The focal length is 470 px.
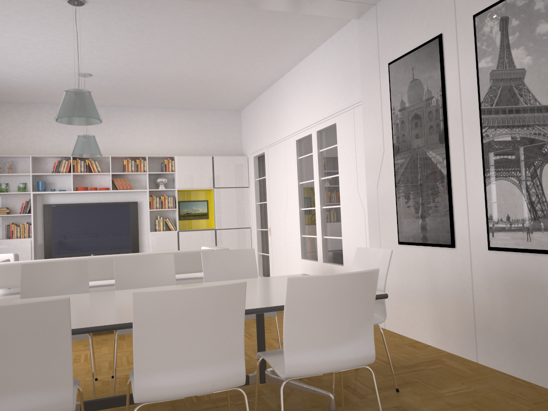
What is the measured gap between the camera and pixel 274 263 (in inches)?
332

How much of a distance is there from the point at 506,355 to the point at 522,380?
0.20 meters

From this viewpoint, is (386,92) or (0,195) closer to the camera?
(386,92)

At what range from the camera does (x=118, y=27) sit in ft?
18.2

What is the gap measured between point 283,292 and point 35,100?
7558 mm

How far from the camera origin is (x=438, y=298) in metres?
4.08

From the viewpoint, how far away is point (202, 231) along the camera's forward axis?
369 inches

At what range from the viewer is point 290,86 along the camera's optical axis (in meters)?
7.52

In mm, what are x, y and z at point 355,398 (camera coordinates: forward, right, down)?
(3071, 528, 1313)

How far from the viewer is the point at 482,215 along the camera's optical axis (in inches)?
141

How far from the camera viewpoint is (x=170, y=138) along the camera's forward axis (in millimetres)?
9650

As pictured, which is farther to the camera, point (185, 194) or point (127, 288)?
point (185, 194)

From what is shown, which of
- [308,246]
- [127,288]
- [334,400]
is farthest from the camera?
[308,246]

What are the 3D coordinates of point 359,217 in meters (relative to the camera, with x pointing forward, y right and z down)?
(5.62, 1.01, 0.26)

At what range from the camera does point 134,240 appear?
913 centimetres

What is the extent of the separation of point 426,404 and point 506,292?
1.04 meters

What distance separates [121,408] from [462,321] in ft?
8.65

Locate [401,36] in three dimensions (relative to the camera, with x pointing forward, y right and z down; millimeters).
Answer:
(4472, 1203, -1498)

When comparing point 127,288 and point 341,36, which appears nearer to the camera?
point 127,288

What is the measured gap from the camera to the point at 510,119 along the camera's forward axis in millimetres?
3287

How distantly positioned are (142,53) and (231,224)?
4.12m

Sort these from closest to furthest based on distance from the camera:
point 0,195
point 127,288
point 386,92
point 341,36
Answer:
point 127,288
point 386,92
point 341,36
point 0,195

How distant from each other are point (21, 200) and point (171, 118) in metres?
3.19
